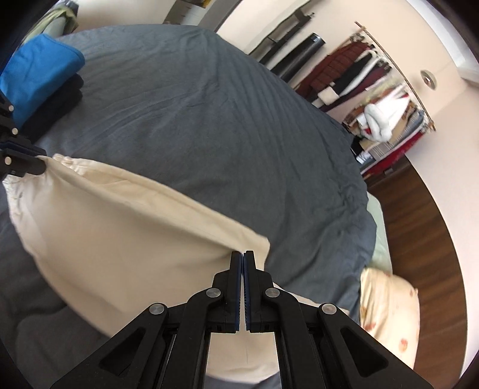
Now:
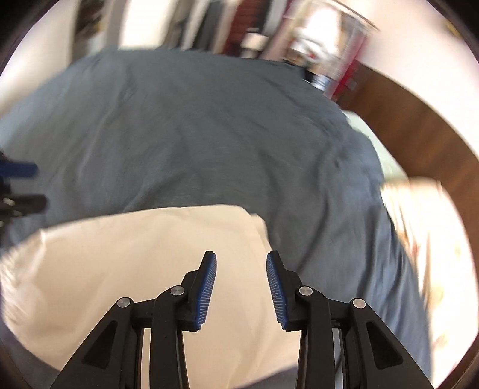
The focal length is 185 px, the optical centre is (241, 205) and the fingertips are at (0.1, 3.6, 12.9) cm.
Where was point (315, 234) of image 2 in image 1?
[298, 273]
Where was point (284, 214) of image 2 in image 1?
[284, 247]
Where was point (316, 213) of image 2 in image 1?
[306, 258]
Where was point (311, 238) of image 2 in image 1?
[294, 274]
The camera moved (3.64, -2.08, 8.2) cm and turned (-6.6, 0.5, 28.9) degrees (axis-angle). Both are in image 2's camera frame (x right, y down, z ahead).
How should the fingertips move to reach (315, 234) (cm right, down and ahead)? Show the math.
In image 1: (298, 273)
Lens distortion: too large to triangulate
Depth ≈ 28.3 cm
Right of the camera ≈ 12.0 cm
Down from the camera ≈ 4.7 cm
From the fingertips = (right, down, depth) - fingertips = (12.0, 4.7, 28.3) - (0.1, 3.6, 12.9) = (11.9, 1.1, 15.4) cm
Would the fingertips close on that exact spot? no
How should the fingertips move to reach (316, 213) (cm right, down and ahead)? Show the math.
In image 1: (306, 258)
Lens distortion: too large to triangulate
Depth ≈ 30.6 cm
Right of the camera ≈ 13.1 cm
Down from the camera ≈ 1.3 cm
From the fingertips = (right, down, depth) - fingertips = (13.1, 1.3, 30.6) - (0.1, 3.6, 12.9) = (13.0, -2.3, 17.7) cm
Would the fingertips close on that exact spot? no
